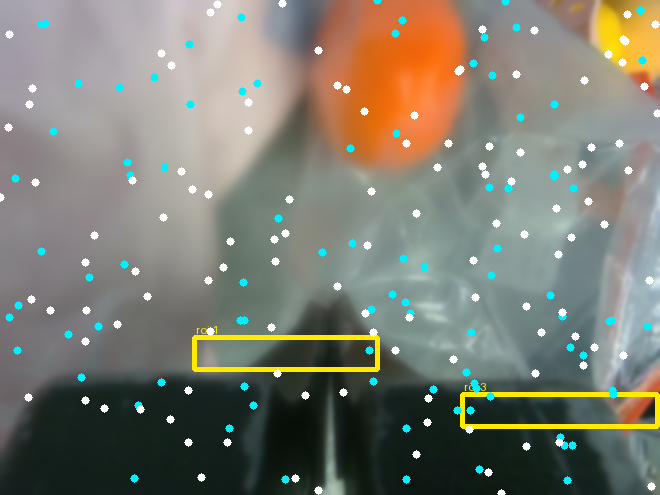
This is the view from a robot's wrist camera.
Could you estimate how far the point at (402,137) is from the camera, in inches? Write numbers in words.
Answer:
seven inches
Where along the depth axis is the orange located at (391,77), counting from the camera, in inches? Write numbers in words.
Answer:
six inches
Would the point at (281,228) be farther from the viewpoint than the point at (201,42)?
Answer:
yes
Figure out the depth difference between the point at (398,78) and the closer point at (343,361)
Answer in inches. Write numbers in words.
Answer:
three inches
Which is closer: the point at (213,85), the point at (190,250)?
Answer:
the point at (190,250)
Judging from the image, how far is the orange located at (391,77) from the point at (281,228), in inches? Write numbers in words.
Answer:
three inches
